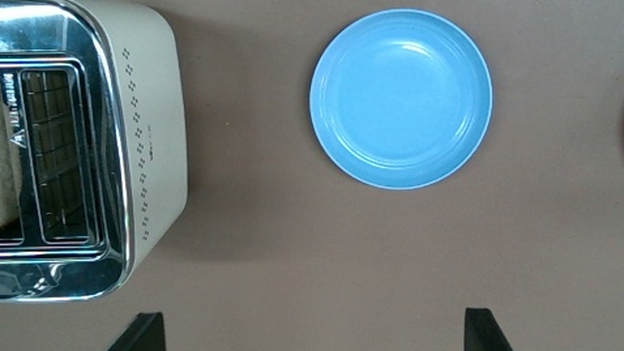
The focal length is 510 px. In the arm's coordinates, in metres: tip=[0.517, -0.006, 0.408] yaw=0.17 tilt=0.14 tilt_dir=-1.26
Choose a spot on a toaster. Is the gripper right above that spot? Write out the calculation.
Toaster: pixel (82, 72)
Where the gripper would land: (333, 105)
Gap right in the image ≈ -0.184 m
Gap up in the image ≈ 0.060 m
Image right, in the arm's axes = (cos(yaw), sin(yaw)) = (cos(0.17), sin(0.17)) = (0.986, 0.169)
Image up, in the arm's axes = (-sin(yaw), cos(yaw)) = (-0.169, 0.986)
Move = gap right × image right + gap up × image up = -0.184 × (0.986, 0.169) + 0.060 × (-0.169, 0.986) = (-0.192, 0.028) m
New position = tip + move = (0.517, -0.006) + (-0.192, 0.028) = (0.325, 0.022) m
Distance to move = √((-0.192)² + 0.028²) = 0.194 m
Lined up (within 0.02 m)? 0.194 ≥ 0.02, so no
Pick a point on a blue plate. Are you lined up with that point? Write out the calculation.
Blue plate: pixel (402, 80)
Where the gripper would land: (333, 105)
Gap right in the image ≈ 0.078 m
Gap up in the image ≈ 0.026 m
Image right, in the arm's axes = (cos(yaw), sin(yaw)) = (cos(0.17), sin(0.17)) = (0.986, 0.169)
Image up, in the arm's axes = (-sin(yaw), cos(yaw)) = (-0.169, 0.986)
Move = gap right × image right + gap up × image up = 0.078 × (0.986, 0.169) + 0.026 × (-0.169, 0.986) = (0.073, 0.039) m
New position = tip + move = (0.517, -0.006) + (0.073, 0.039) = (0.590, 0.033) m
Distance to move = √(0.073² + 0.039²) = 0.083 m
Lined up (within 0.02 m)? 0.083 ≥ 0.02, so no
